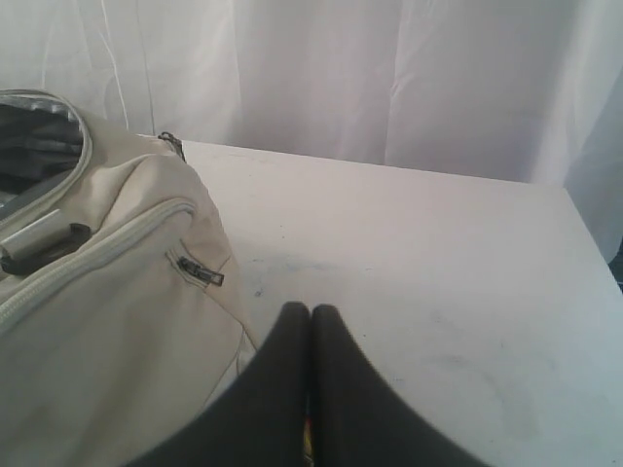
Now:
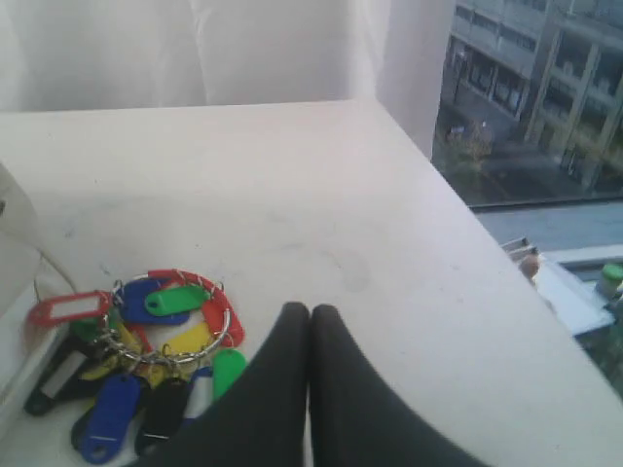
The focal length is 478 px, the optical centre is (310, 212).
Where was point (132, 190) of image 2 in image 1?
[312, 252]
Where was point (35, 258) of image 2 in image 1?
[239, 332]
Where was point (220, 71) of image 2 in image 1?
[405, 132]
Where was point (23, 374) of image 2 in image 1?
hidden
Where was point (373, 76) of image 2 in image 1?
[566, 159]
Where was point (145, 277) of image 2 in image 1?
hidden
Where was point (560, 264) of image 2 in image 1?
out of view
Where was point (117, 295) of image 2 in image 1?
hidden
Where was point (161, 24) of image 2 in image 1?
[361, 85]
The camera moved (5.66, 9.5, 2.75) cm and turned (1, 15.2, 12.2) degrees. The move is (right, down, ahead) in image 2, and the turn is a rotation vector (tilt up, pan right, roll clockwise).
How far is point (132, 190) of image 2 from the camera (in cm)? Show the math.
In image 1: (312, 252)
Lens distortion: small
Corrected for the turn = (312, 252) rotated by (-1, -15.2, -12.2) degrees = (193, 274)
Shift in y = 274 - 190 = 84 px
Pixels from centre = 274 - 212 = 62 px
Depth = (focal length · move down - pixels from centre · move ahead) / shift = (478 · 9.5 - 62 · 2.75) / 84 = (4541 - 170.5) / 84 = 4370.5 / 84 = 52.0 cm
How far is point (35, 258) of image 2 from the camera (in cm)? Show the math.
In image 1: (239, 332)
Lens distortion: small
Corrected for the turn = (239, 332) rotated by (-1, -15.2, -12.2) degrees = (132, 377)
Shift in y = 377 - 258 = 119 px
Pixels from centre = 377 - 212 = 165 px
Depth = (focal length · move down - pixels from centre · move ahead) / shift = (478 · 9.5 - 165 · 2.75) / 119 = (4541 - 453.75) / 119 = 4087.25 / 119 = 34.3 cm
